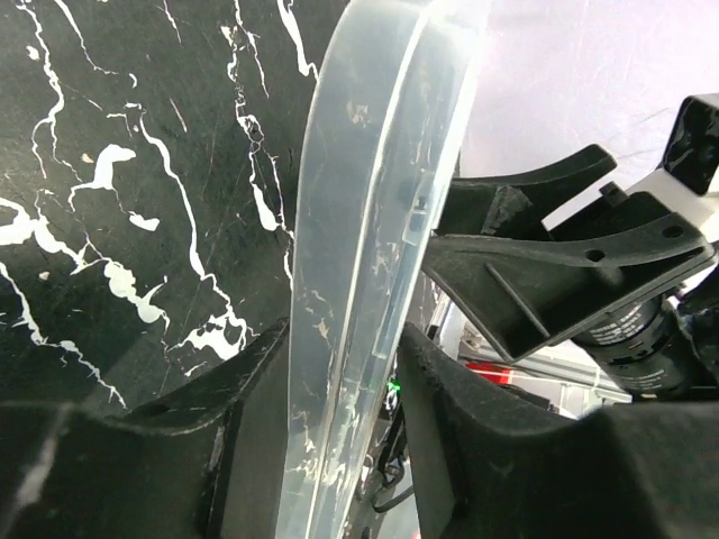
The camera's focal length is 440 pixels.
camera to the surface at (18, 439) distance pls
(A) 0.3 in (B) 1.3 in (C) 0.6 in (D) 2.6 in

(B)

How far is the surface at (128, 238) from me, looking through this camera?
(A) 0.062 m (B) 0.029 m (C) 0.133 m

(C)

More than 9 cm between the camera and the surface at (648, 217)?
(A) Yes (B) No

(A)

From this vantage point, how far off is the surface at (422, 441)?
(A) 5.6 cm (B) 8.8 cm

(B)

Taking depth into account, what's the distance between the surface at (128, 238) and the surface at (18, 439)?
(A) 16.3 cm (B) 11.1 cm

(B)

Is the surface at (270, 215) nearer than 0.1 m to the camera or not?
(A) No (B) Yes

(A)

